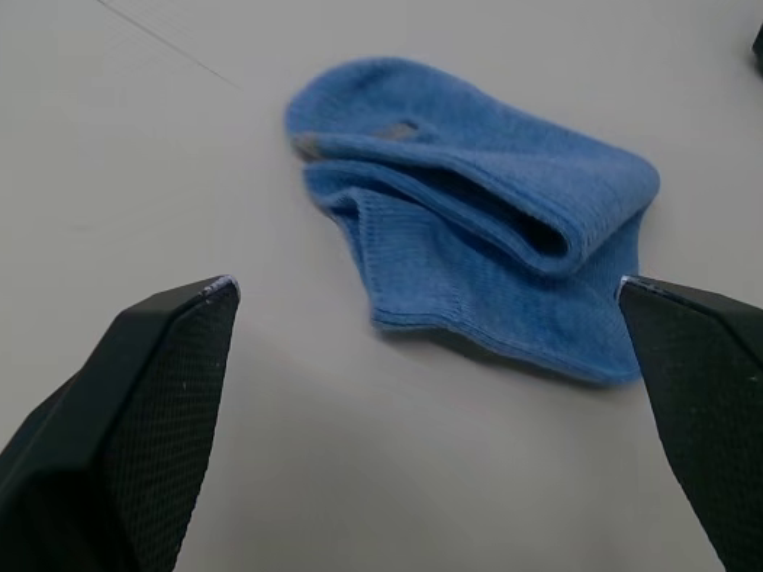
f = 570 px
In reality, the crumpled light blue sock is 10.5cm wide.
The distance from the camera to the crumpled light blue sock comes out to 16.0cm.
